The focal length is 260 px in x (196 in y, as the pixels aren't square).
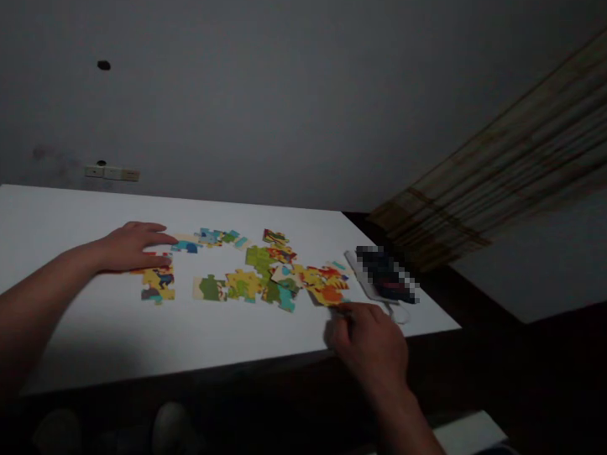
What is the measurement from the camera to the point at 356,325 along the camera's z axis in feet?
1.502

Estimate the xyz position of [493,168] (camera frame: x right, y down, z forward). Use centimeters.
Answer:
(107.6, -48.4, 192.9)

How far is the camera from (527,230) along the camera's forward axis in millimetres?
1830

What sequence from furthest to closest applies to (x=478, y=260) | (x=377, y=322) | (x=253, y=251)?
1. (x=478, y=260)
2. (x=253, y=251)
3. (x=377, y=322)

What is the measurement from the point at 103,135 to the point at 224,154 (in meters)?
0.624

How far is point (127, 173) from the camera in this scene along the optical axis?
107.3cm

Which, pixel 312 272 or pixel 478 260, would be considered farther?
pixel 478 260

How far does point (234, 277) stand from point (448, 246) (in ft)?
6.320

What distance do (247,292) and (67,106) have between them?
1.181m

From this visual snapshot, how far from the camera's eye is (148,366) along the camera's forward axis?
0.294 metres

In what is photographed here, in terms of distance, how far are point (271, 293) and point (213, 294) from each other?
10.9 cm

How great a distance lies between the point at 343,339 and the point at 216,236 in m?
0.310

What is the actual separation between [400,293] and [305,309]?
0.216 meters

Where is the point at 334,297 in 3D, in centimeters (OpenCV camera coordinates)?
(5.0, 17.2, 55.8)

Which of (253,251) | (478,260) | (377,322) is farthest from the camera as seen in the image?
(478,260)

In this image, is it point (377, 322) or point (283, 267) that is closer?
point (377, 322)

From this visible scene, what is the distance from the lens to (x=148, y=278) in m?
0.380

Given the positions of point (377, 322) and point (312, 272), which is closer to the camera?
point (377, 322)

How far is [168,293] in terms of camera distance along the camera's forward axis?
0.382 metres

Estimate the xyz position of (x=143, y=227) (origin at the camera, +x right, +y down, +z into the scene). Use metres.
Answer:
(-0.290, 0.005, 0.424)

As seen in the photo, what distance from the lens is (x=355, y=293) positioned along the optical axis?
597mm

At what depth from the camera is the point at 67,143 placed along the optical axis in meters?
0.838

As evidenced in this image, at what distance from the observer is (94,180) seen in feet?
3.372
